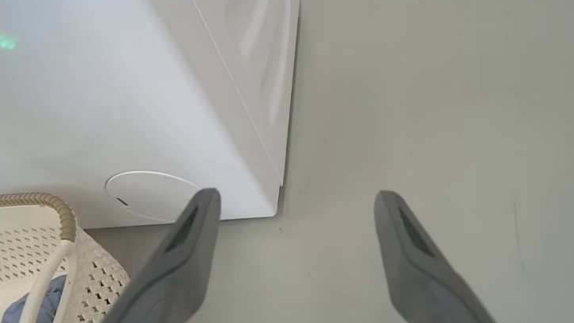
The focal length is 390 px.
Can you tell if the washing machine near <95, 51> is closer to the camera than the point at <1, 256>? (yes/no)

Yes

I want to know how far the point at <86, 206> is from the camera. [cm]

That's 39.5 centimeters.

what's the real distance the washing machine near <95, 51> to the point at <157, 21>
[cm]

Around 4.8 centimeters.

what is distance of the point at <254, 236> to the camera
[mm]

Approximately 406 millimeters.

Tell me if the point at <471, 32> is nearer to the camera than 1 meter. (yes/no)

Yes

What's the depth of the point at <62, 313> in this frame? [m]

It's roughly 0.285 meters from the lens.

